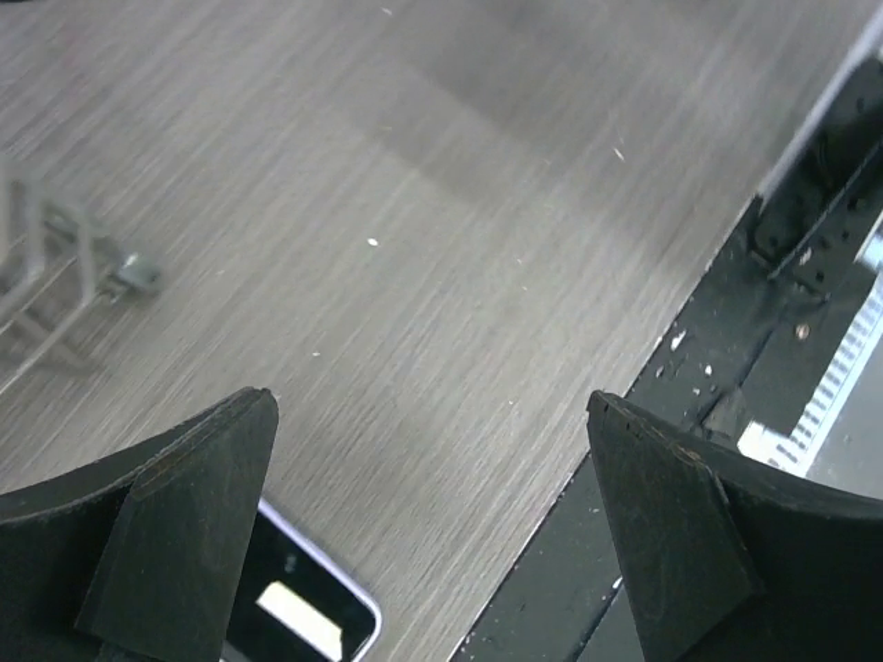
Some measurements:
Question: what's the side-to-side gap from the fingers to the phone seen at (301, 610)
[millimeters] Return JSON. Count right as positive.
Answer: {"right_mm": -74}

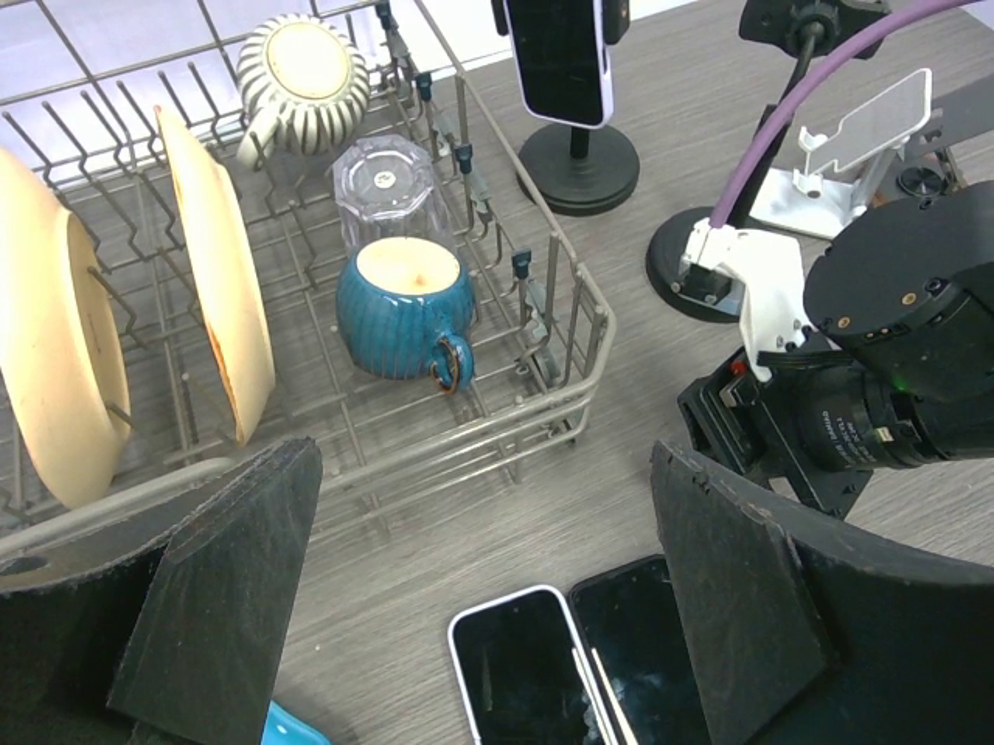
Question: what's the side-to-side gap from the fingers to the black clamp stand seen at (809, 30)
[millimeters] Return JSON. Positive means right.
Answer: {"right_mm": 175}

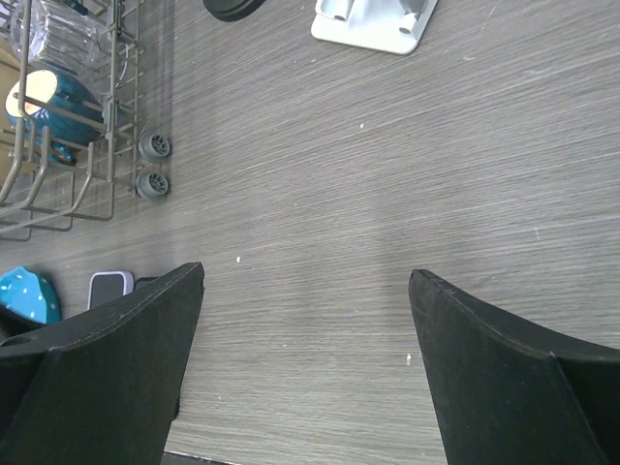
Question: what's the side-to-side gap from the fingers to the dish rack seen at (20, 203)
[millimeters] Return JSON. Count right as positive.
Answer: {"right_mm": -257}

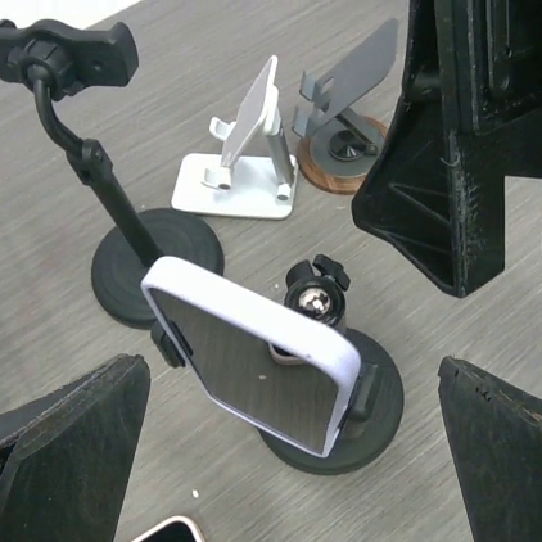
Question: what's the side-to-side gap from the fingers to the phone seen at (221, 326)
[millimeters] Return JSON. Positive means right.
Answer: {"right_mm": -22}

